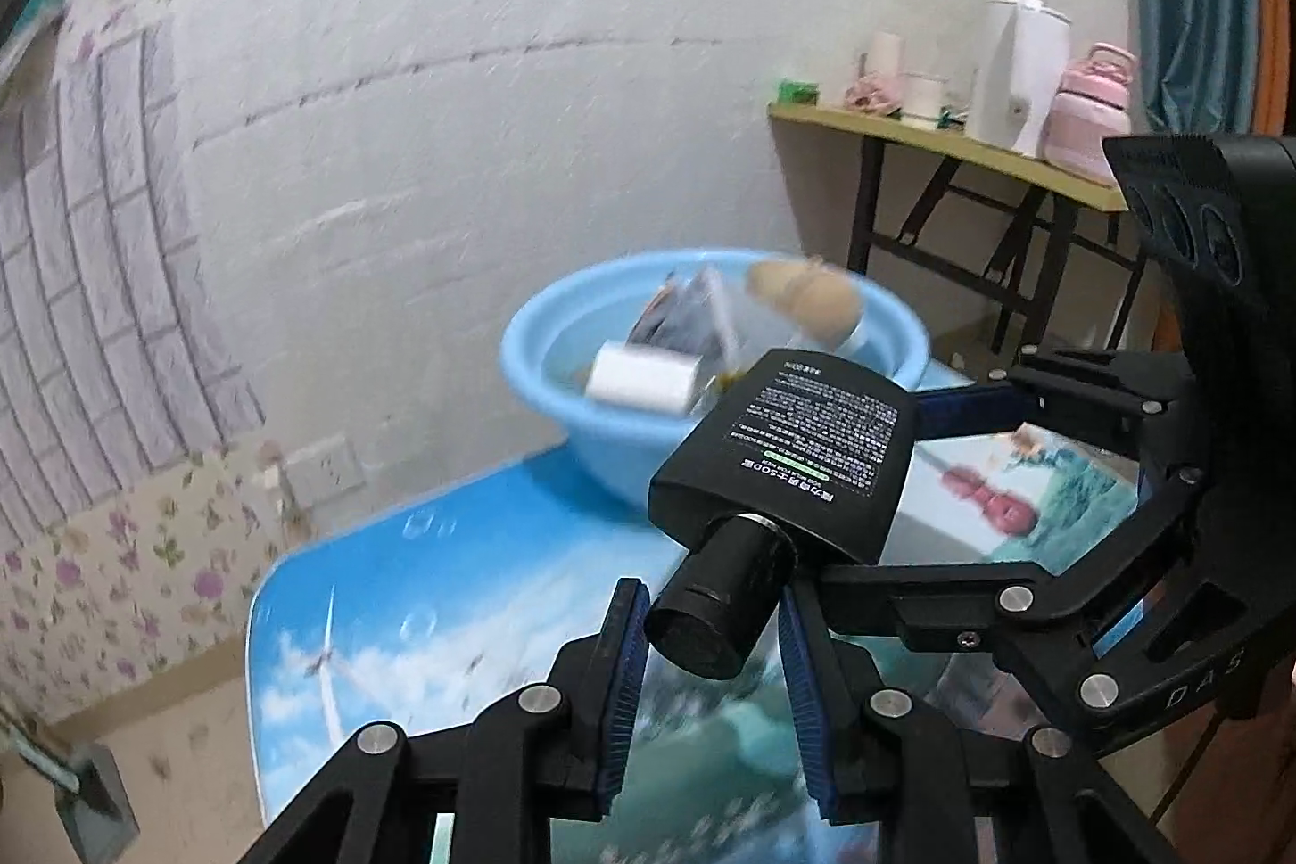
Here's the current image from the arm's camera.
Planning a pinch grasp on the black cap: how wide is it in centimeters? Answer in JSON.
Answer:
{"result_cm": 2.1}
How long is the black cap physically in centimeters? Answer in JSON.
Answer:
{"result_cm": 3.5}
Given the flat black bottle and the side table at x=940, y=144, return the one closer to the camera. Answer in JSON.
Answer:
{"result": "flat black bottle"}
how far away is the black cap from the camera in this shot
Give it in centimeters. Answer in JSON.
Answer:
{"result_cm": 10.2}
